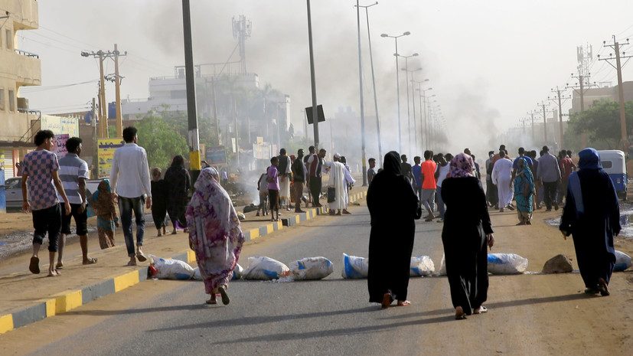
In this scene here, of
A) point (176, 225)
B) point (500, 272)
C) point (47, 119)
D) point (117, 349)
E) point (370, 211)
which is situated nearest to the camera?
point (117, 349)

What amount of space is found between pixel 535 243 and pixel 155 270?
635cm

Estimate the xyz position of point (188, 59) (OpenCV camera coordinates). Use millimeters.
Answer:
(-2384, -2213, 14797)

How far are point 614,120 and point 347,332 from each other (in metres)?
68.6

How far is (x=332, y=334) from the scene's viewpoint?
623cm

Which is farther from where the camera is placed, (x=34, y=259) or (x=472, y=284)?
(x=34, y=259)

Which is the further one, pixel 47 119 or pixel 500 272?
pixel 47 119

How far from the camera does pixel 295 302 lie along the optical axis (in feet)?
26.0

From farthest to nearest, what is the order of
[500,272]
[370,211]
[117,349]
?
[500,272] > [370,211] > [117,349]

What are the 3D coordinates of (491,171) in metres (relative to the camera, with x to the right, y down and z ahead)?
(4.82, -0.17, 21.83)

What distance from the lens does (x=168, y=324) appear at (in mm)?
6922

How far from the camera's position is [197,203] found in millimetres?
8188

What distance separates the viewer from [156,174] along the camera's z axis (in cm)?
1641

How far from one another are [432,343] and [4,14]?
130 feet

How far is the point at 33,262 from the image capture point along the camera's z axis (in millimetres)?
9641

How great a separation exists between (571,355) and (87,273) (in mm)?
6416

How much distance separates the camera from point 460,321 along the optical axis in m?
6.68

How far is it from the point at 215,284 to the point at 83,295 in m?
1.53

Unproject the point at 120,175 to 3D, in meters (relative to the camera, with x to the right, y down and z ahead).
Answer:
(-2.56, -0.03, 10.34)

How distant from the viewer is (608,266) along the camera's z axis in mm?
7777

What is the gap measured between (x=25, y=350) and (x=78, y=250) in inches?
406

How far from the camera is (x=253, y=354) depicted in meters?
5.61

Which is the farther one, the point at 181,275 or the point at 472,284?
the point at 181,275
